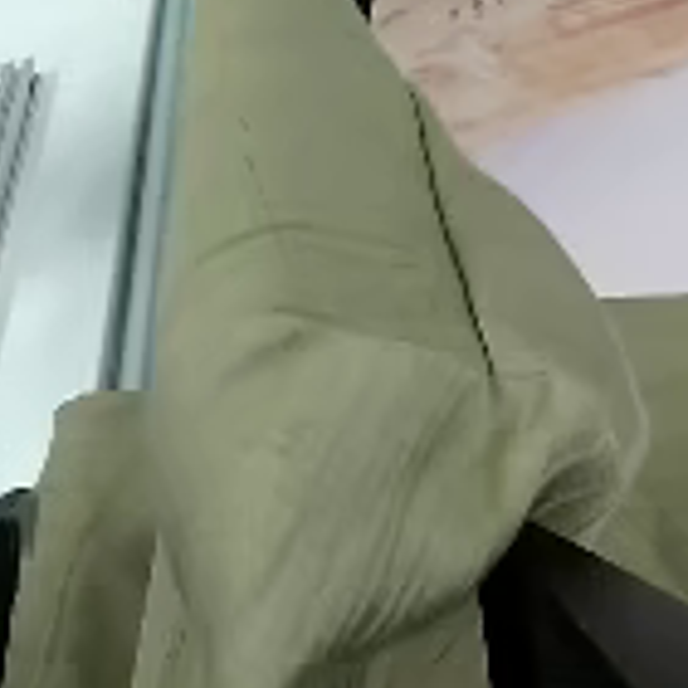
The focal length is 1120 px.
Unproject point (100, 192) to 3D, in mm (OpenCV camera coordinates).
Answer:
(-148, -92, 675)

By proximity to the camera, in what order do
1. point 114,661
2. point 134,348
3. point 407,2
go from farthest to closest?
1. point 407,2
2. point 134,348
3. point 114,661

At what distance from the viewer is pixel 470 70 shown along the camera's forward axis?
66.2 centimetres

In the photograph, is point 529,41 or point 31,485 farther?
point 529,41

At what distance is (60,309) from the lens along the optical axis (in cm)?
60.6

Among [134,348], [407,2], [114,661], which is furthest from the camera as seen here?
[407,2]

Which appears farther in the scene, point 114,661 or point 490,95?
point 490,95

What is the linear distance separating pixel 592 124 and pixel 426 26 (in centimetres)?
15.8

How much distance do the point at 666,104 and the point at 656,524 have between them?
258mm

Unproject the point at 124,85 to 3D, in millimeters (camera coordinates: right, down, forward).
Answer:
(-148, -174, 756)

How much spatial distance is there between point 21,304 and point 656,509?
362 millimetres

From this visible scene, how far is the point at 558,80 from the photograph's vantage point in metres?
0.631

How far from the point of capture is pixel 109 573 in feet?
1.524

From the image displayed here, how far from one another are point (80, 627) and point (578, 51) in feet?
1.359

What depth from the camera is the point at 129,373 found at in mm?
561

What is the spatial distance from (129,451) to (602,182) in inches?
10.33

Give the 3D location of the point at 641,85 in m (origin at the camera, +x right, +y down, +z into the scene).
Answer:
(0.153, -0.134, 0.608)

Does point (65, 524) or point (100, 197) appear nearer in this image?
point (65, 524)

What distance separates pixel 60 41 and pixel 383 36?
26.0 cm

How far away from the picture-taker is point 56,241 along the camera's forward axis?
65.1cm

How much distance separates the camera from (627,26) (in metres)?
0.648

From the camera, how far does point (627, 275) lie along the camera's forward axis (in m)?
0.513

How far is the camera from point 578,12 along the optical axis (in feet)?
2.205
